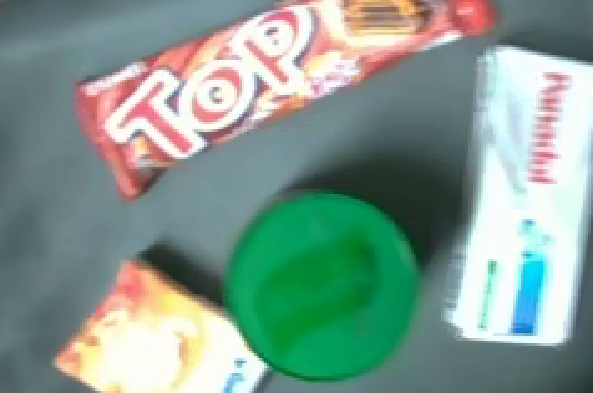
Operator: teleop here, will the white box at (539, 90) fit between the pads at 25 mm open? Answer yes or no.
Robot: no
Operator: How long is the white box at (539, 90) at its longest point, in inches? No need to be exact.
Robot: 5
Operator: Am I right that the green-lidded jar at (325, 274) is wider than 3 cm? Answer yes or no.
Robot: yes
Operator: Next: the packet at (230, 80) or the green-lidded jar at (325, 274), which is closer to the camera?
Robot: green-lidded jar
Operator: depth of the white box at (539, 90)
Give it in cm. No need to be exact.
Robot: 35
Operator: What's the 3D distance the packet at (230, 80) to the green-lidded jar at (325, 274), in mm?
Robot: 103
